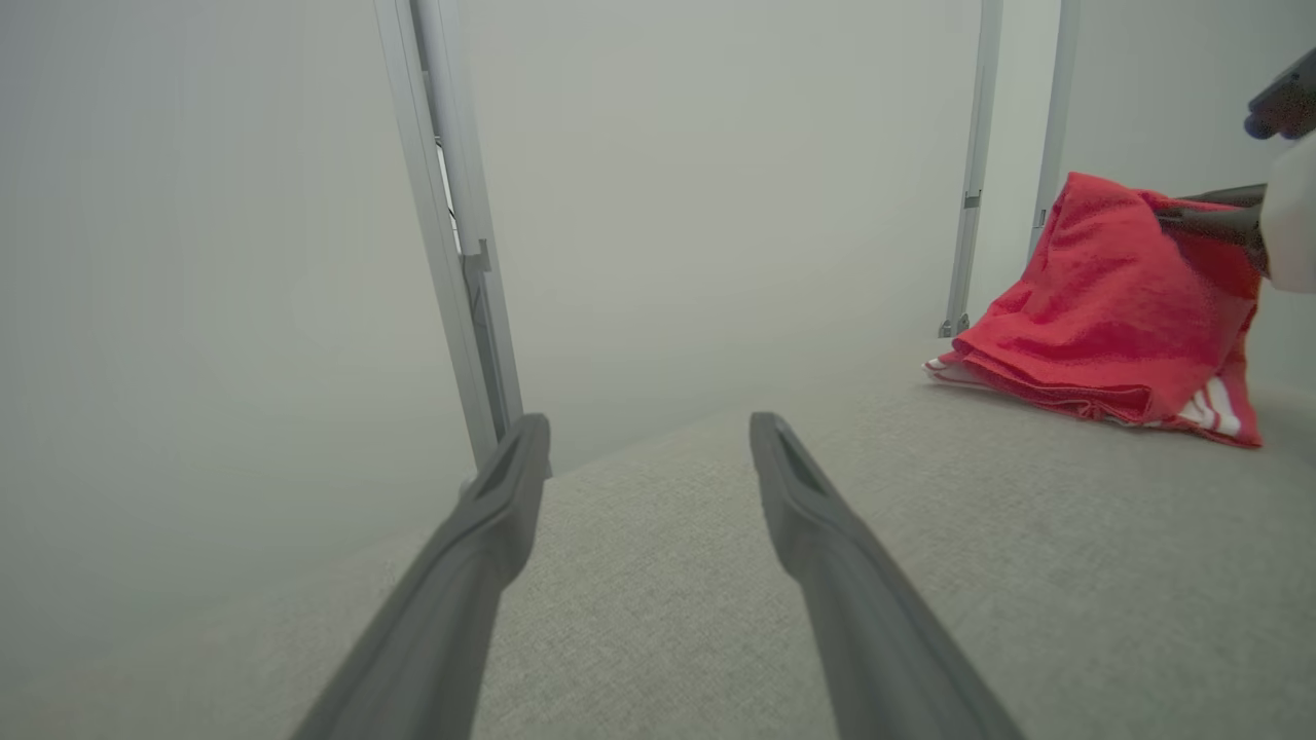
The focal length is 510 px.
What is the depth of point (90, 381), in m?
0.386
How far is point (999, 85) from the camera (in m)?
0.925
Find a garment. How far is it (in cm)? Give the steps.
Pixel: (1101, 309)
Edge pixels: (1089, 419), (1141, 190)
Span in pixels = √((1141 − 1089)² + (419 − 190)²) = 235 px
Real span ≈ 16.0 cm
Depth = focal length × real span ÷ span in pixels = 510 × 16.0 ÷ 235 = 34.7 cm
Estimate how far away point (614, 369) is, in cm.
67.5
